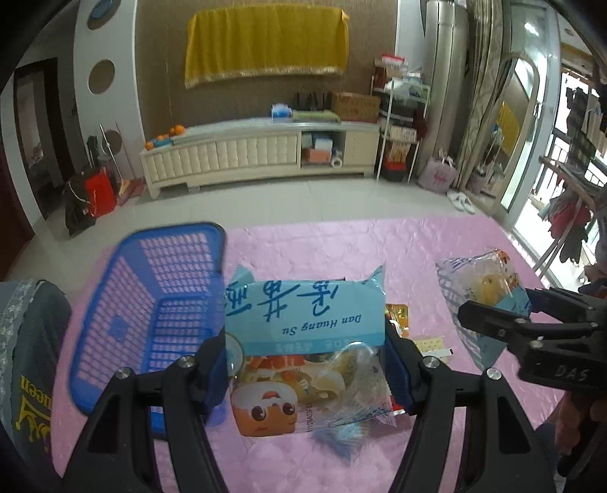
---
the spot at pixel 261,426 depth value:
0.07 metres
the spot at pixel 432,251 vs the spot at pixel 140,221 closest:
the spot at pixel 432,251
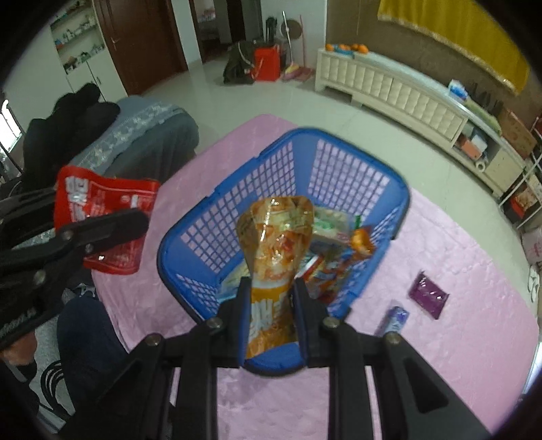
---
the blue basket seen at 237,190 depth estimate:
0.22 metres
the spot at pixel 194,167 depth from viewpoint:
0.38 metres
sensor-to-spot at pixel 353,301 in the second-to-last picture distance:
0.09 metres
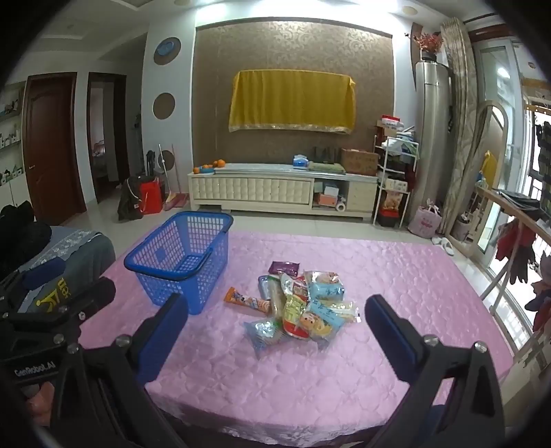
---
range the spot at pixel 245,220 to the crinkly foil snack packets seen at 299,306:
1.36 metres
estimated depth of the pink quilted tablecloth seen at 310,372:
0.28 metres
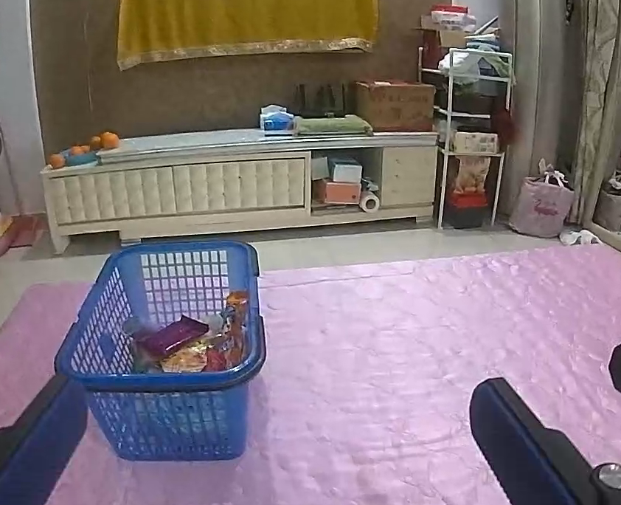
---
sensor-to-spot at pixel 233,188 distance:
1.71 metres
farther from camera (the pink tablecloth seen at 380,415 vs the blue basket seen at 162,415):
the pink tablecloth
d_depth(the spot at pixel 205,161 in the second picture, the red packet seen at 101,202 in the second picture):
0.31 metres
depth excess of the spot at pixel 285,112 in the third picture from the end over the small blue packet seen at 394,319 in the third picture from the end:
0.92 metres
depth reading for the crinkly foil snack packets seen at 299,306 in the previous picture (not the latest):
0.37 metres
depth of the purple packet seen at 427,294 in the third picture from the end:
0.24 metres
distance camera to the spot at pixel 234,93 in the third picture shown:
1.51 metres
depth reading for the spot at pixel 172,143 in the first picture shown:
1.14 metres
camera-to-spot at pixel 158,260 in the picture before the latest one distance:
0.43 metres
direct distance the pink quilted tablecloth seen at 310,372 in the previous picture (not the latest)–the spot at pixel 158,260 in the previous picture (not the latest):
0.39 metres
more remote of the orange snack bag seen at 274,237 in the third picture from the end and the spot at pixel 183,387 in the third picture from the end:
the orange snack bag seen at 274,237 in the third picture from the end
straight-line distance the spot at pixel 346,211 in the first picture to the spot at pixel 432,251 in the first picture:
0.86 metres
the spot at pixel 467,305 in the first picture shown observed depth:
0.12 metres
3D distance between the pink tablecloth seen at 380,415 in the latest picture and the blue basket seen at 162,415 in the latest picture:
0.22 metres
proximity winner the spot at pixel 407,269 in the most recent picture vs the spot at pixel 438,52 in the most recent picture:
the spot at pixel 407,269 in the most recent picture
